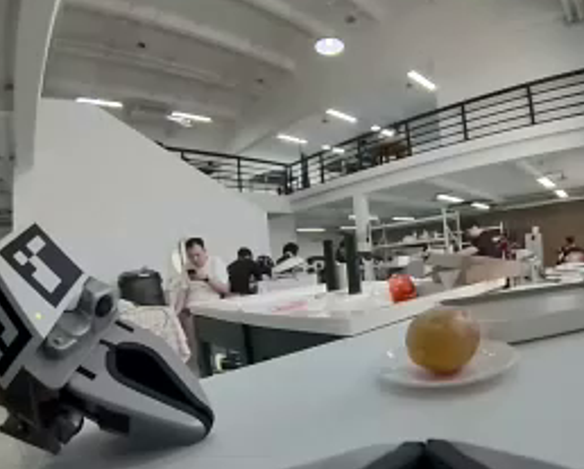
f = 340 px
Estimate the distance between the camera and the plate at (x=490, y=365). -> ~26.7 centimetres
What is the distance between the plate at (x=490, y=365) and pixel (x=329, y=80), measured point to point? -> ~726.3 centimetres
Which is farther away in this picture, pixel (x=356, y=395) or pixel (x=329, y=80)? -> pixel (x=329, y=80)
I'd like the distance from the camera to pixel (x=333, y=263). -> ~113.7 centimetres
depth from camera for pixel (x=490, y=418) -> ~18.7 centimetres
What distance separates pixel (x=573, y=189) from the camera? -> ~519.9 centimetres
